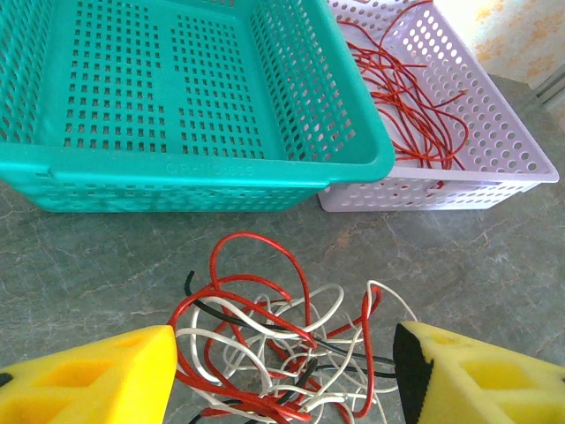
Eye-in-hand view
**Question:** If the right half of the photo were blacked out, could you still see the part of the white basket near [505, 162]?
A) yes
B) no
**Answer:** B

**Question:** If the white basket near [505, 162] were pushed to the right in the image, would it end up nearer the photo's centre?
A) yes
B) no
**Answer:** B

